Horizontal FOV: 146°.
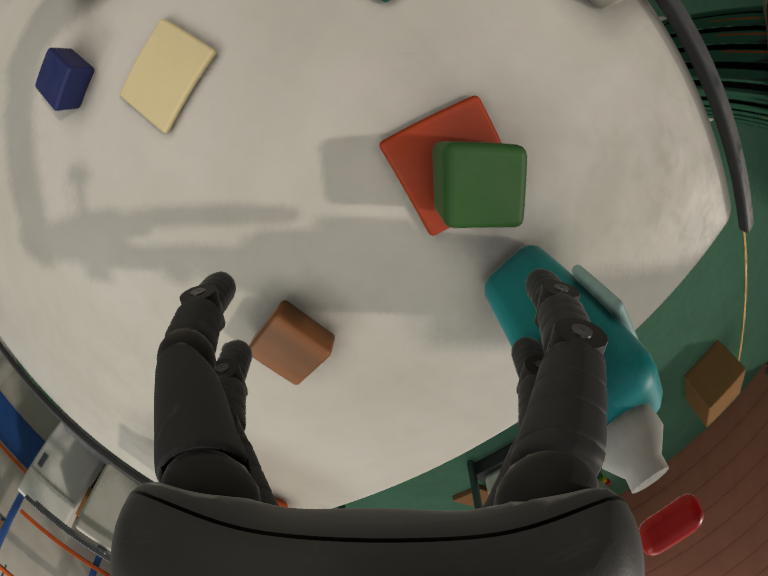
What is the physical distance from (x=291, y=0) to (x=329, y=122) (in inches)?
4.22

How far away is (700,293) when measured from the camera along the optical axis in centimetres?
118.7

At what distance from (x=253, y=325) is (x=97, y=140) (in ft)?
0.853

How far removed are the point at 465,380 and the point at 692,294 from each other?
2.080m

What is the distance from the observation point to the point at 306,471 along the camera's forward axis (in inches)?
15.95

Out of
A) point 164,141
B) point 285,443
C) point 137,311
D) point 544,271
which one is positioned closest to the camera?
point 544,271

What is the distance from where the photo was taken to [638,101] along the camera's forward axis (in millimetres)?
158

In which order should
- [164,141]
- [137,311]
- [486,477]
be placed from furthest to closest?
[486,477] → [137,311] → [164,141]

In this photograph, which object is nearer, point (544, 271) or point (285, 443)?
point (544, 271)

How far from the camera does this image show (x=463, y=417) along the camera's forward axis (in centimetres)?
33.0

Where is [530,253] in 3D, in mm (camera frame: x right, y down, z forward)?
(108, -25, 204)

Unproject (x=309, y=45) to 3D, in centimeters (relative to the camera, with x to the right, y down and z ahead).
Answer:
(-5.2, -17.0, 15.9)

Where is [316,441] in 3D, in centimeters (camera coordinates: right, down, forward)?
(-9.0, 20.5, 35.9)

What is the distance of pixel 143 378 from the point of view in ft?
1.061

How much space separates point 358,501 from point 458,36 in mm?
2955

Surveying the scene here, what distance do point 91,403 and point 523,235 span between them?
31.85 inches

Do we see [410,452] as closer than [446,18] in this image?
No

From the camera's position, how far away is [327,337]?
25.7cm

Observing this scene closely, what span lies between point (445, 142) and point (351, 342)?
19.1 centimetres

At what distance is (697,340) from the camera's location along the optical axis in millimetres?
1377

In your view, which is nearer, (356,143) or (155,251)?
(356,143)

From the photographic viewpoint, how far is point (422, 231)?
225 mm

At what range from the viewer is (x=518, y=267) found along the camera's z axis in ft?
0.670
